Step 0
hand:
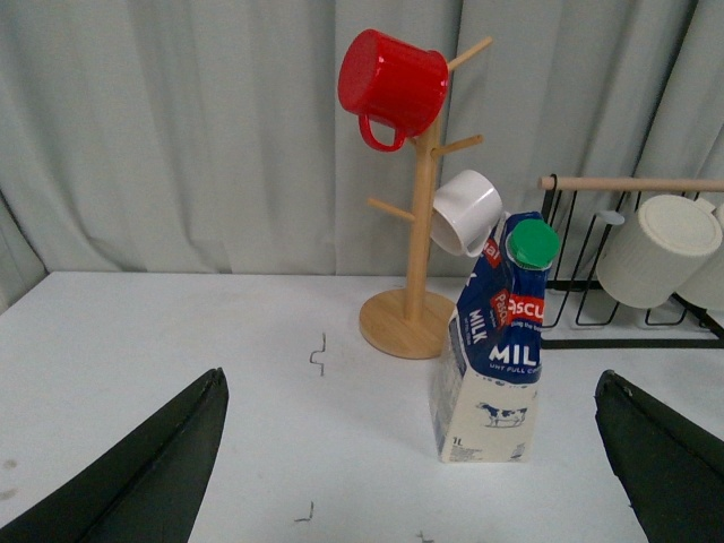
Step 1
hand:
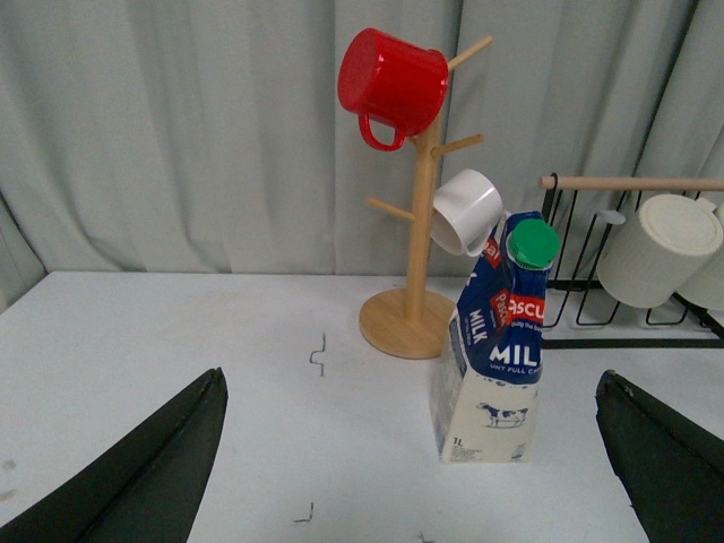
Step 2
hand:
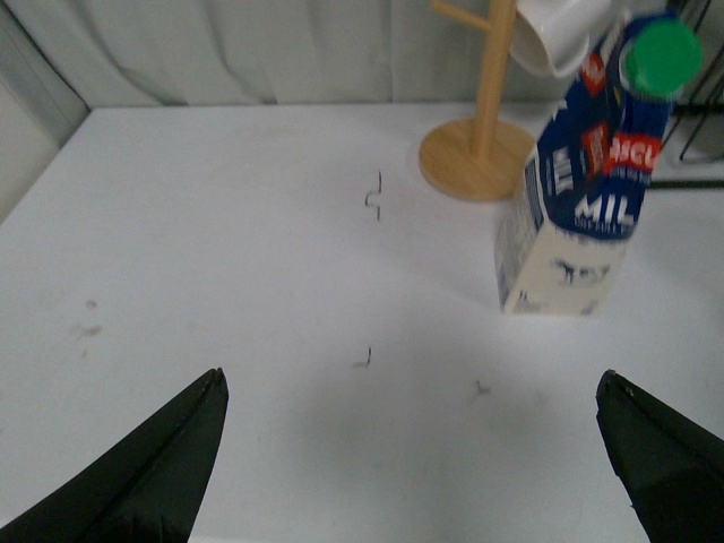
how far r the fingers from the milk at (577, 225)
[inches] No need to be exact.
8
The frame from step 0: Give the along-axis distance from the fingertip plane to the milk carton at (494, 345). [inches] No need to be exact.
6
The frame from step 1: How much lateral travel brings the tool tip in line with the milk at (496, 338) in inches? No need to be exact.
right: 3
